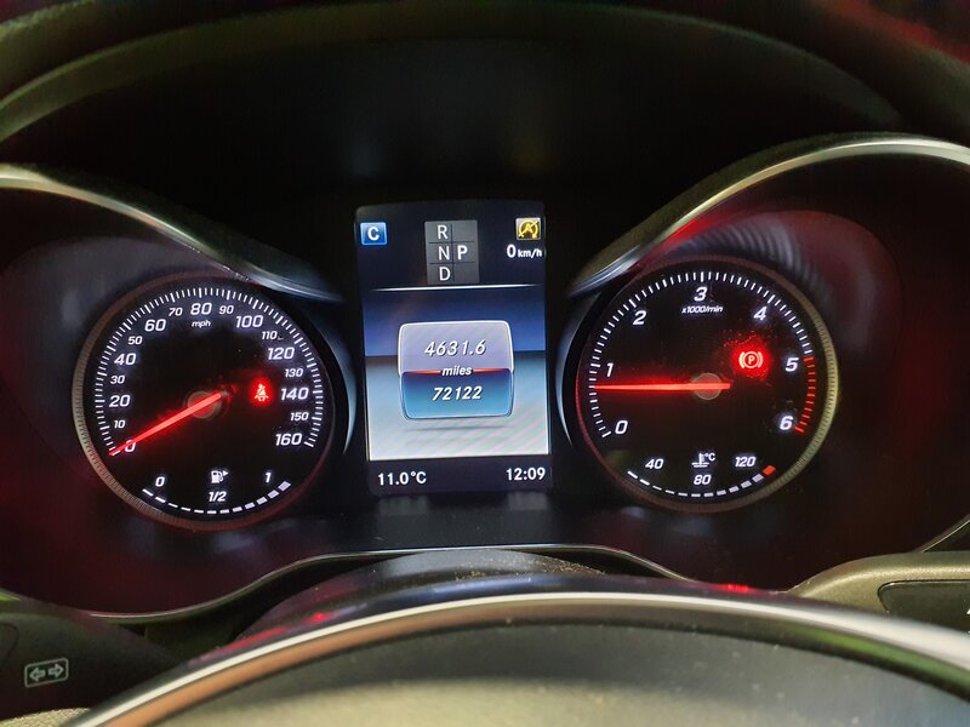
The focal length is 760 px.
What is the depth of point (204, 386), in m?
0.298
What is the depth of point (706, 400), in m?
0.299
